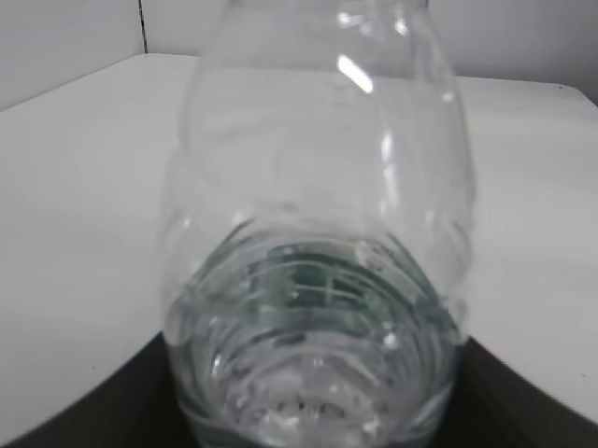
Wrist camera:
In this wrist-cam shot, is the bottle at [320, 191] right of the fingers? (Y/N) Y.
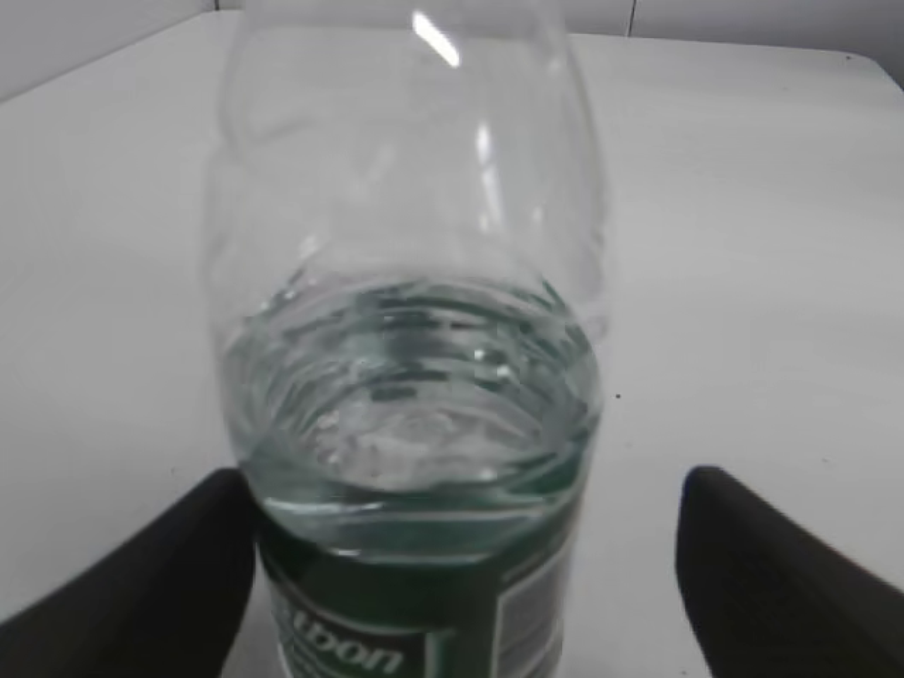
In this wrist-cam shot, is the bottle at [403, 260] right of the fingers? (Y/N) N.
